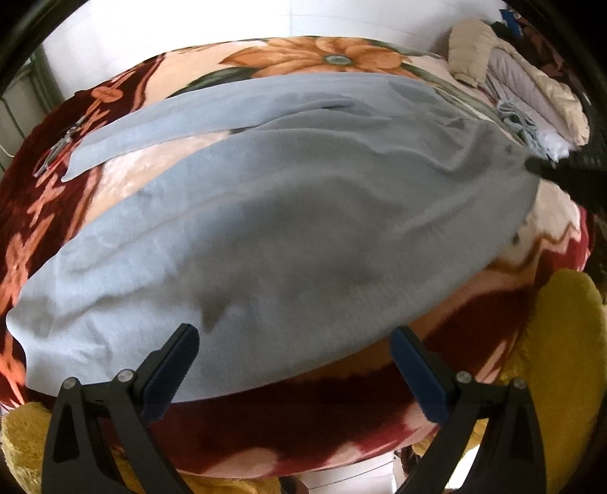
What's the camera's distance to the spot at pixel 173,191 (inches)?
I'd estimate 6.1in.
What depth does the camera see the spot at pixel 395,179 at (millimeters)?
It's 169mm away.
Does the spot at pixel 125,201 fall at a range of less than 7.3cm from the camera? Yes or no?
no
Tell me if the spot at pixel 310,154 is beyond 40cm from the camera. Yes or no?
no
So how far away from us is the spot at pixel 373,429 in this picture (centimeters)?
Roughly 11.0cm from the viewpoint.
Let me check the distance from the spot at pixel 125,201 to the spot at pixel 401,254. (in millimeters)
I get 216mm.
